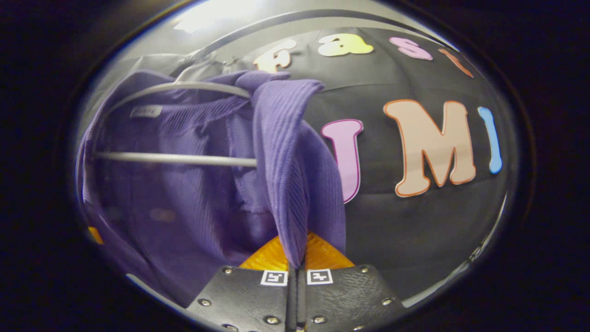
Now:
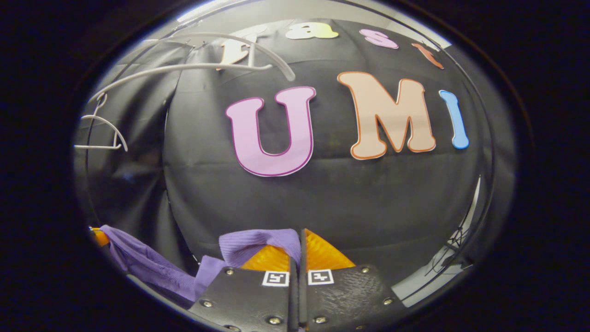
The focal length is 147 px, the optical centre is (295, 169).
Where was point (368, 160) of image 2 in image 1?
[411, 196]
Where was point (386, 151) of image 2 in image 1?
[428, 187]
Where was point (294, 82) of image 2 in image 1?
[340, 113]
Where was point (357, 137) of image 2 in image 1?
[402, 175]
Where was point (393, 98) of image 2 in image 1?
[439, 128]
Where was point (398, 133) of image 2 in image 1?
[442, 167]
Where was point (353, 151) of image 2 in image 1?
[398, 189]
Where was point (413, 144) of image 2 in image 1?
[455, 176]
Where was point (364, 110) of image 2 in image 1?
[411, 146]
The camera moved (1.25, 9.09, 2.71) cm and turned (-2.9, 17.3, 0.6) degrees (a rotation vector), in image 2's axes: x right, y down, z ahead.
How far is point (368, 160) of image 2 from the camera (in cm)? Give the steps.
Same point in image 1: (411, 196)
Lens distortion: too large to triangulate
Estimated depth: about 37.0 cm
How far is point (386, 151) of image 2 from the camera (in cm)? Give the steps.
Same point in image 1: (428, 187)
Lens distortion: too large to triangulate
Estimated depth: about 35.7 cm
